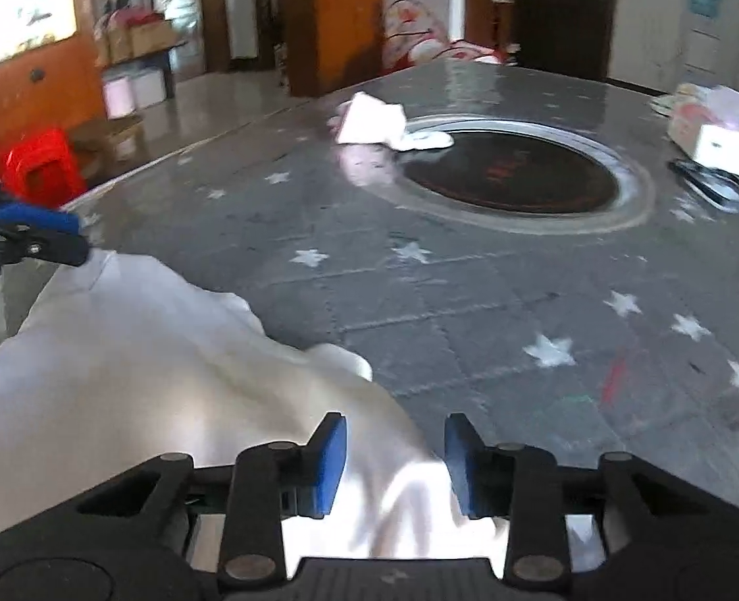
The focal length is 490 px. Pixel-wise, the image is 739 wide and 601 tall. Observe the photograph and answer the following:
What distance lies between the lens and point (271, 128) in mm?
574

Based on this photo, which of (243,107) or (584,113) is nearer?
(584,113)

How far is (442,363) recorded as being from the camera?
0.796 ft

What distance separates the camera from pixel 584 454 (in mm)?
192

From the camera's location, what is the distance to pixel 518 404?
0.717 feet

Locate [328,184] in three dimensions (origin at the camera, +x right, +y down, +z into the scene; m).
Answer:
(-0.037, -0.102, 0.424)

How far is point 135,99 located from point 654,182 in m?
3.94

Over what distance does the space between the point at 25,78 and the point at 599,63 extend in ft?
13.65

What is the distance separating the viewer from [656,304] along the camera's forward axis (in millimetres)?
274

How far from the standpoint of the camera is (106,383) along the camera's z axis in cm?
18.0

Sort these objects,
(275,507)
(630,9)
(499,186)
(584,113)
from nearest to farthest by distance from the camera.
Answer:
(275,507)
(499,186)
(584,113)
(630,9)

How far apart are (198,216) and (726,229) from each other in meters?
0.47

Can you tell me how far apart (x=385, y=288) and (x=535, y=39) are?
4.43 meters

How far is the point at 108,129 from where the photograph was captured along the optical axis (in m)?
1.74

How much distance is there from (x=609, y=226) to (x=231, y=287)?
290mm

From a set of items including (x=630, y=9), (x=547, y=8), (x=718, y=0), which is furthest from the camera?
(x=547, y=8)

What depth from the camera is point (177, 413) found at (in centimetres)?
16.1

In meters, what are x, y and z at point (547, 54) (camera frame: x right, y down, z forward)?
(1.570, -2.211, 3.775)

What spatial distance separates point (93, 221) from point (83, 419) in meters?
0.29

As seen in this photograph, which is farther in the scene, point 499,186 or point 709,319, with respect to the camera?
point 499,186

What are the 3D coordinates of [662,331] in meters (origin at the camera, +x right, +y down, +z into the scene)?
(0.174, 0.018, 0.253)

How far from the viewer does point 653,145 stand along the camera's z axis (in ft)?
1.74
